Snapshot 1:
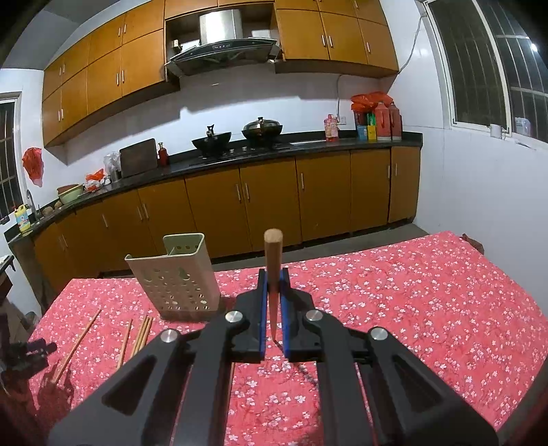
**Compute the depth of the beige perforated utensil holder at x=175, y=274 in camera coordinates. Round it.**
0.3 metres

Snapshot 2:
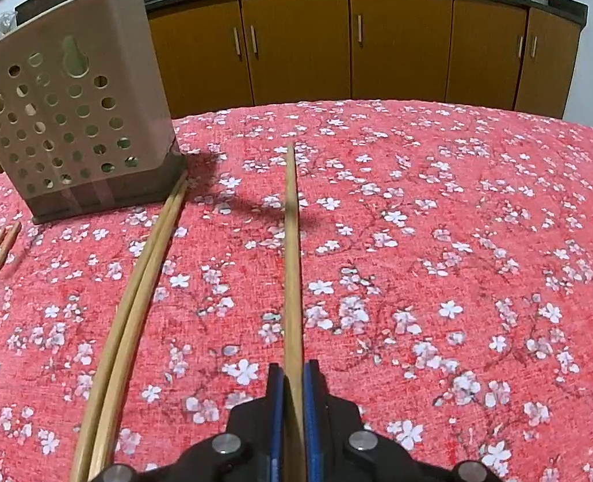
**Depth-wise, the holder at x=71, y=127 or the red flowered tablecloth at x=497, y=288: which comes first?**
the red flowered tablecloth

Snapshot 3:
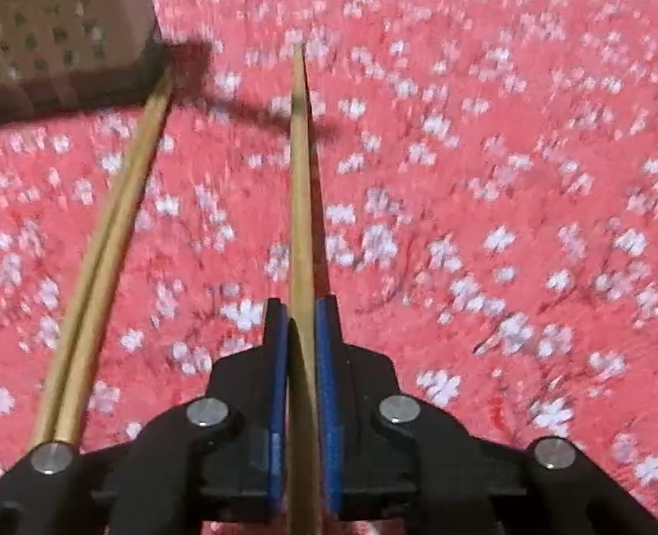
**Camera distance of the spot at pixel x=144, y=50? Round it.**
0.2 metres

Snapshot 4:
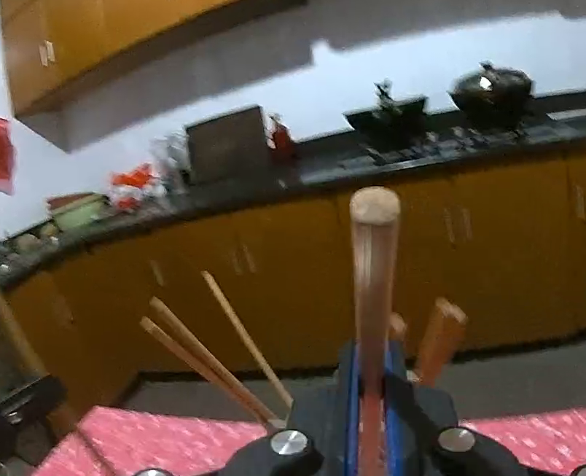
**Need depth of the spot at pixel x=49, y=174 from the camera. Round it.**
2.4 metres

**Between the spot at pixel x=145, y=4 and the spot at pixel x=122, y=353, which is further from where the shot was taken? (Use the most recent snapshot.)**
the spot at pixel x=122, y=353

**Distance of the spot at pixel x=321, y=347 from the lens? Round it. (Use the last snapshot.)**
1.7 metres

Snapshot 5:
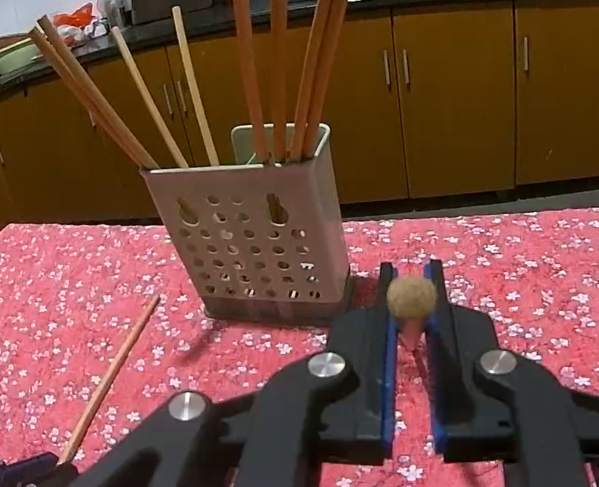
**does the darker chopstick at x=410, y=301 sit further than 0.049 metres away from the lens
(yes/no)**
yes

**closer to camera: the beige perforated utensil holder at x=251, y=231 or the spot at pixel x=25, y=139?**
the beige perforated utensil holder at x=251, y=231

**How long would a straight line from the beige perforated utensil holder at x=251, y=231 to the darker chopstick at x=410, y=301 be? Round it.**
0.2 metres

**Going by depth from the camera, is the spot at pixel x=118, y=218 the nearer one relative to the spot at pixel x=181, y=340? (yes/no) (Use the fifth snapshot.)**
no

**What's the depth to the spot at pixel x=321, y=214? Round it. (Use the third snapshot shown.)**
0.2 metres

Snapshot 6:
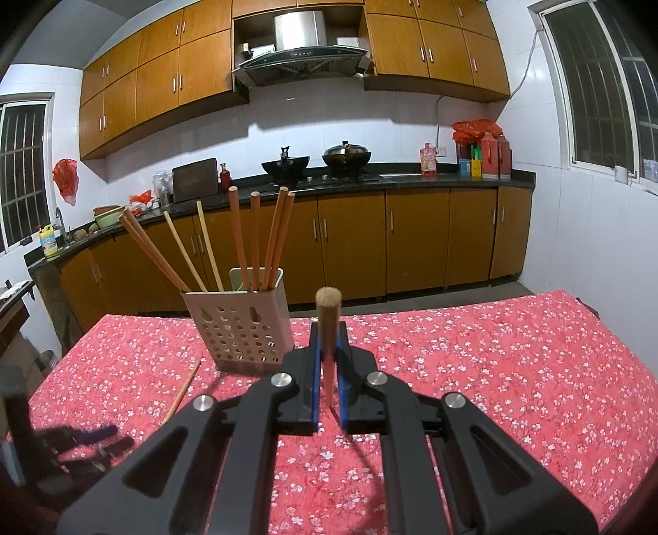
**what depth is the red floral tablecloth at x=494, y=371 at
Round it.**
0.3 metres

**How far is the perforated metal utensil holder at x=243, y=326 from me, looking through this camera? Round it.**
0.3 metres

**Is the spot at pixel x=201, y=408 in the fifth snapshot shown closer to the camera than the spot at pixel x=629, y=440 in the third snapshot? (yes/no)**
yes

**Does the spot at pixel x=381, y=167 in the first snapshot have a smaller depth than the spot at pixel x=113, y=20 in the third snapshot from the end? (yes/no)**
yes

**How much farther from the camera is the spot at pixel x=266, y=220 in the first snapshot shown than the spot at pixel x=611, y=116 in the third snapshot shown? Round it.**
1.3 metres

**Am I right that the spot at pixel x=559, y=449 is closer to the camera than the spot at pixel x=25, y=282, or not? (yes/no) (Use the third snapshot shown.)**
yes

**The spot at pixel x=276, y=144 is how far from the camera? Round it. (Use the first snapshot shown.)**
1.7 metres

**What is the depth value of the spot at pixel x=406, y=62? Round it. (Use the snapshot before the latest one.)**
1.3 metres

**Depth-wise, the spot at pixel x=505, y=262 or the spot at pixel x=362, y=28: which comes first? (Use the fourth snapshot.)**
the spot at pixel x=505, y=262

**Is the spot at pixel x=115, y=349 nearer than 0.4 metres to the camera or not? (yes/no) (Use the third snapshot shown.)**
yes

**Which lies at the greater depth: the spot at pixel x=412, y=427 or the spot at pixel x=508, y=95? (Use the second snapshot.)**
the spot at pixel x=508, y=95

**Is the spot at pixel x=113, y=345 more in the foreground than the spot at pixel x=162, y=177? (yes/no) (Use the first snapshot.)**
yes

